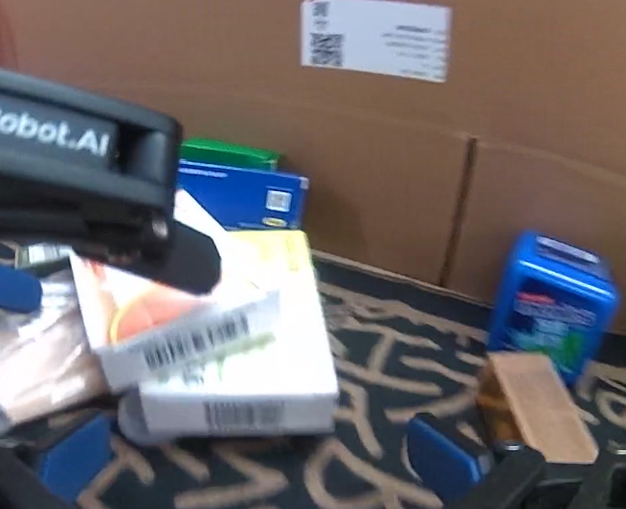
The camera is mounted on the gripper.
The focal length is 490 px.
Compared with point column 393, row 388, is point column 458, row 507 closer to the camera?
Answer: yes
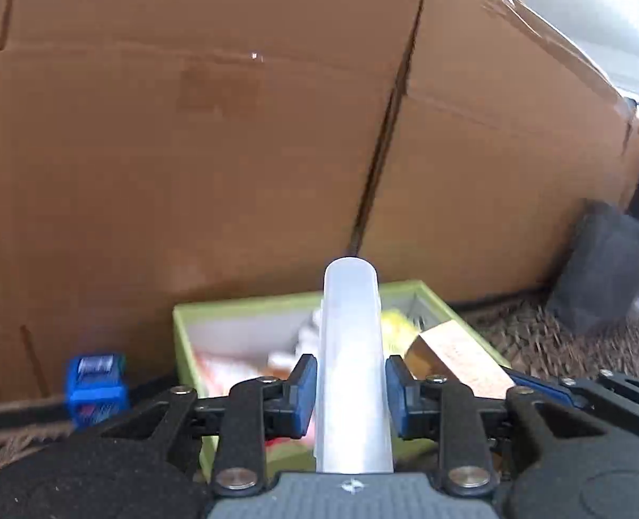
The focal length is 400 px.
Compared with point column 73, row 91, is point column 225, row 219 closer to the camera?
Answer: no
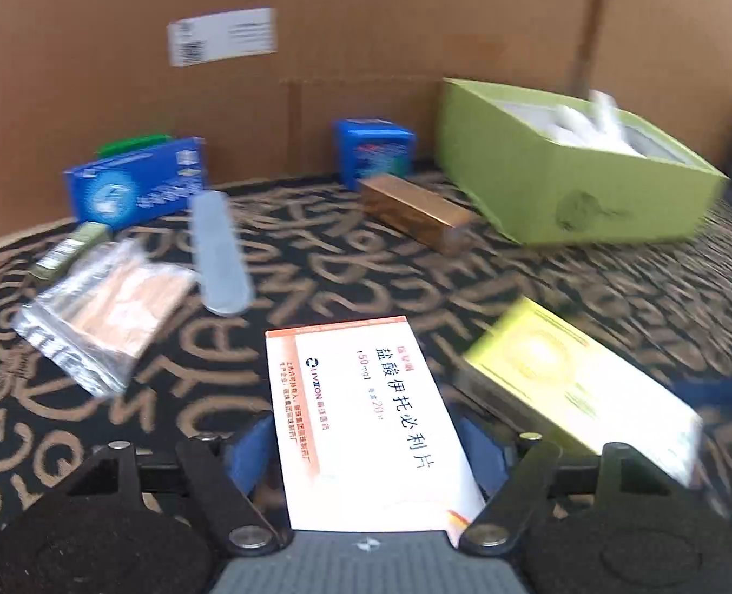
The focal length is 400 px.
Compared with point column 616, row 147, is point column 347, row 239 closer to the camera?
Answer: yes
